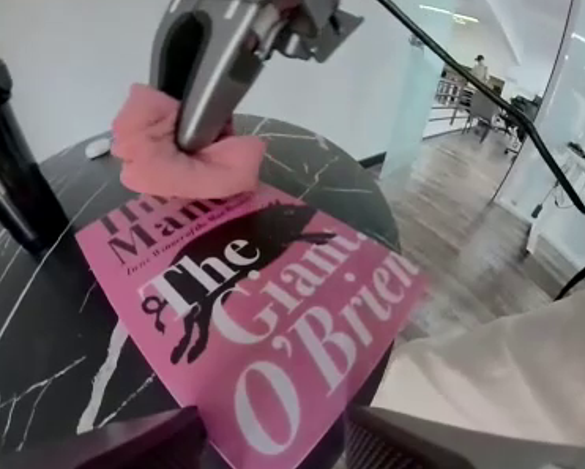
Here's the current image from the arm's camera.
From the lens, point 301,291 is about 13.3cm away.
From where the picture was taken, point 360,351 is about 10.7cm away.
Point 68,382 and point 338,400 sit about 17.3cm from each other.
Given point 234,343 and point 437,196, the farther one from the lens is point 437,196.
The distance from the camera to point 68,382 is 9.8cm.
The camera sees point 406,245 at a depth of 126.5cm.
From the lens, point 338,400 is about 8.8cm away.
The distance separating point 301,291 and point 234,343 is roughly 4.8cm.
